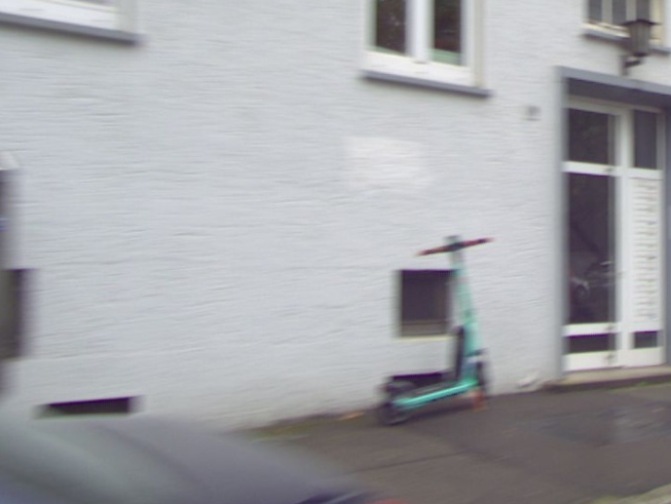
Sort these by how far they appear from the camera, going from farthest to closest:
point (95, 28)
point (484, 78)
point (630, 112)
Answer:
point (630, 112) > point (484, 78) > point (95, 28)

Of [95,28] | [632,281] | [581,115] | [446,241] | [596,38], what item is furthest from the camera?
[581,115]

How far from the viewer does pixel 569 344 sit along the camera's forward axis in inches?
390

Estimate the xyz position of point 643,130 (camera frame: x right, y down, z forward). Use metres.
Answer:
(3.25, -1.24, 9.79)

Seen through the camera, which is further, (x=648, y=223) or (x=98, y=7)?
(x=648, y=223)

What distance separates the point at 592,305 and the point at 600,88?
281 cm

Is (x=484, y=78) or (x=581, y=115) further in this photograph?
(x=581, y=115)

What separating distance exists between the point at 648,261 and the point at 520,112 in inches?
88.7

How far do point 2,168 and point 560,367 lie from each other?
4483 mm

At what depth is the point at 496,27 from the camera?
7.77 m

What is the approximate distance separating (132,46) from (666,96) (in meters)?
5.14

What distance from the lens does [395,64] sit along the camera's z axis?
7.41m

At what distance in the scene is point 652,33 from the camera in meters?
8.37

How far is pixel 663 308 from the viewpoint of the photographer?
9.15m

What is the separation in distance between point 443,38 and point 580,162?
306 cm

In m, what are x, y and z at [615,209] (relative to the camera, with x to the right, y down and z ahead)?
(2.55, -0.37, 8.50)

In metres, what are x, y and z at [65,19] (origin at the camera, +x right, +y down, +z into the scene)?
(-1.57, -1.35, 6.21)

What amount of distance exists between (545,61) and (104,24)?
3622 millimetres

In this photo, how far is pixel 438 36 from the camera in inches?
344

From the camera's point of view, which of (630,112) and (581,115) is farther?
(581,115)

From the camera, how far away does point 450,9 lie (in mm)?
8258

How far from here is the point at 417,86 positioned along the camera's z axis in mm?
7435

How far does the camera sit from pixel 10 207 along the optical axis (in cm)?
602
